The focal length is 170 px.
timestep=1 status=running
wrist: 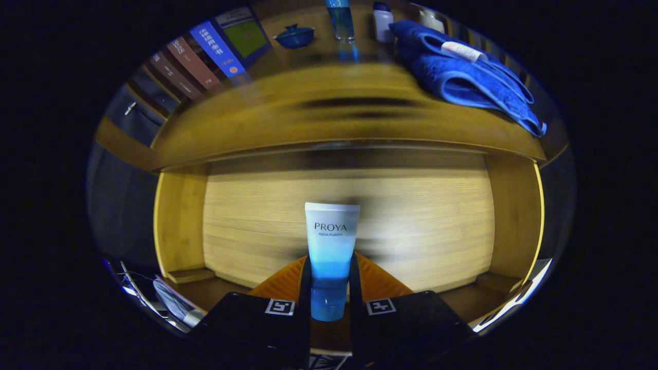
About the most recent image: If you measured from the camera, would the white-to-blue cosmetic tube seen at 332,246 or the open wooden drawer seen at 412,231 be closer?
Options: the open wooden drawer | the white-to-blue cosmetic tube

the white-to-blue cosmetic tube

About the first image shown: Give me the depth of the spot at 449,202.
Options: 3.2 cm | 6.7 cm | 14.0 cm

14.0 cm

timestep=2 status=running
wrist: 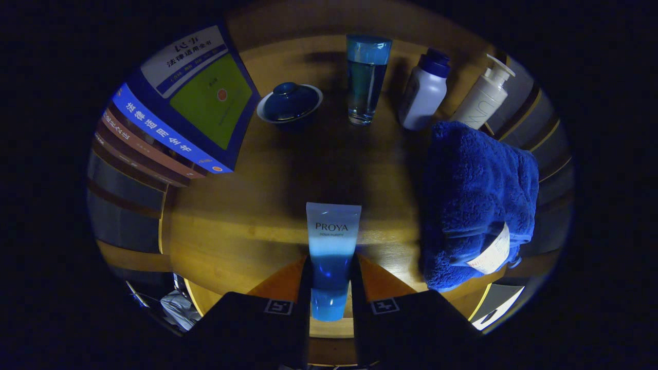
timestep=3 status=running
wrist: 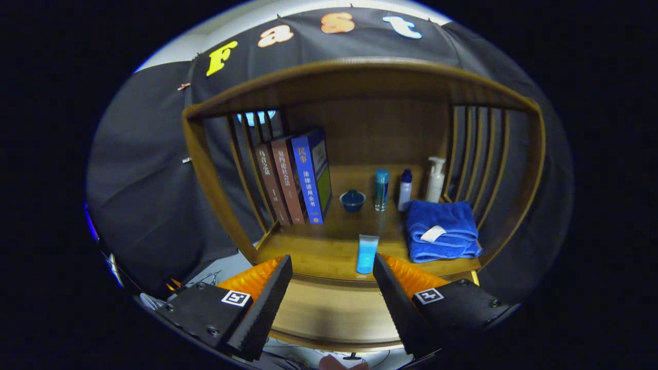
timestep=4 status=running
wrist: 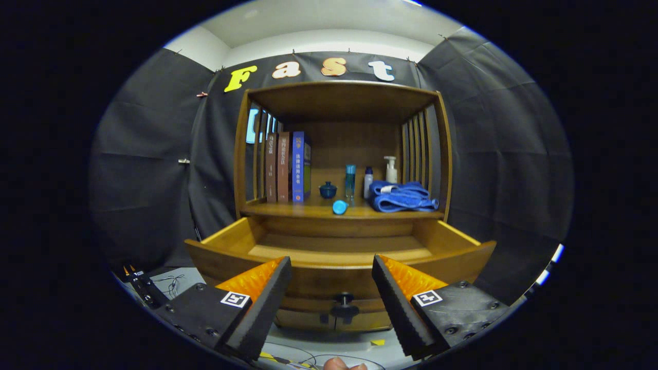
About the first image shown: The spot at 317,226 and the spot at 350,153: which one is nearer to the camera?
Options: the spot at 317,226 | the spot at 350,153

the spot at 317,226

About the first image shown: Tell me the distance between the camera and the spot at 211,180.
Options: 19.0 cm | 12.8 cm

19.0 cm

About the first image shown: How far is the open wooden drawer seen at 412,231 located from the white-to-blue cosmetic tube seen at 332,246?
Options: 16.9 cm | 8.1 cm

8.1 cm

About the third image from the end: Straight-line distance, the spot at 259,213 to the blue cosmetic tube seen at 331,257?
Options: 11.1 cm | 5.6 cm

11.1 cm

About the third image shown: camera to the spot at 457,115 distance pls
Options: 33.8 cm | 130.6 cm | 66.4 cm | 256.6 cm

33.8 cm

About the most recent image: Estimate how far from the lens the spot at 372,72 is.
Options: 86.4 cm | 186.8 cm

86.4 cm

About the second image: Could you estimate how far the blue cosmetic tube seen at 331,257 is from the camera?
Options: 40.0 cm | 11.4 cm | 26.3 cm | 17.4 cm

11.4 cm

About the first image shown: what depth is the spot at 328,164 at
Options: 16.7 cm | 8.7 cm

16.7 cm

